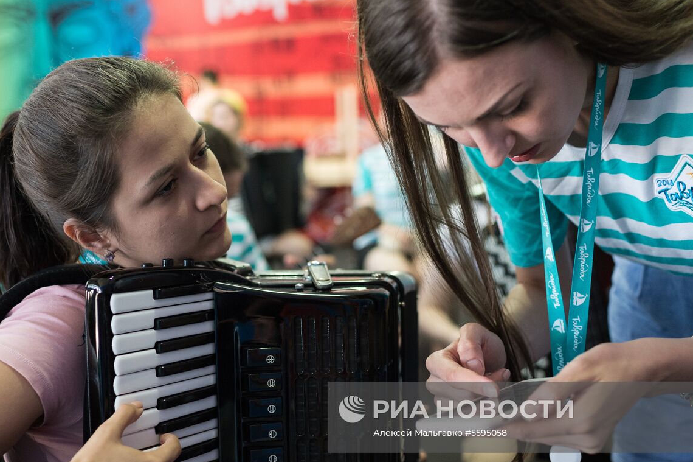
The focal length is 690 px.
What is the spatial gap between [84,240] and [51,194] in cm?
9

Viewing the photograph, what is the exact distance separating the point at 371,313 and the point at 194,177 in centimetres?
36

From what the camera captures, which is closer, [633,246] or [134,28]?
[633,246]

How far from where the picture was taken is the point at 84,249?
1263mm

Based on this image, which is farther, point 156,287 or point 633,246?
point 633,246

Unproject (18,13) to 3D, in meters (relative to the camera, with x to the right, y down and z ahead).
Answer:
(-1.91, -1.27, 4.00)

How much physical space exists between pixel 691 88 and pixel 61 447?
1.02 m

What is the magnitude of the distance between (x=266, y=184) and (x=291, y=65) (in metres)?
1.18

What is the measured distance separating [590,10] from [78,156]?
76 centimetres

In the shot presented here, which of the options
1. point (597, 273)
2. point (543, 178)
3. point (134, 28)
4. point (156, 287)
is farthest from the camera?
point (134, 28)

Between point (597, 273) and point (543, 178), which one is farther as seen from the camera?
point (597, 273)

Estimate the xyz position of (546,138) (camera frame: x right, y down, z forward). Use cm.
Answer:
(26, -12, 90)

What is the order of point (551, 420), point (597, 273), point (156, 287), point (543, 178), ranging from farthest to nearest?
1. point (597, 273)
2. point (543, 178)
3. point (156, 287)
4. point (551, 420)

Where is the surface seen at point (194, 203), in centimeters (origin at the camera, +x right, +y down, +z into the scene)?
(-24, -4, 110)

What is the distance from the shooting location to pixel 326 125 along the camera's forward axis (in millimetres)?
4473

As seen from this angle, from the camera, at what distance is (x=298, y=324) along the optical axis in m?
1.01

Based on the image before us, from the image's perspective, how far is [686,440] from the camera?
1.23 meters

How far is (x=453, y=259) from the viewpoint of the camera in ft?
3.86

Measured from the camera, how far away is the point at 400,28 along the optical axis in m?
0.85

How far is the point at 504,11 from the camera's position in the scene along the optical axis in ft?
2.69

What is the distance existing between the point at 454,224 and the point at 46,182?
2.17 feet

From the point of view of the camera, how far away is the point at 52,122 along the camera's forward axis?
3.51ft

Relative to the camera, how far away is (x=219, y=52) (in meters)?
4.35
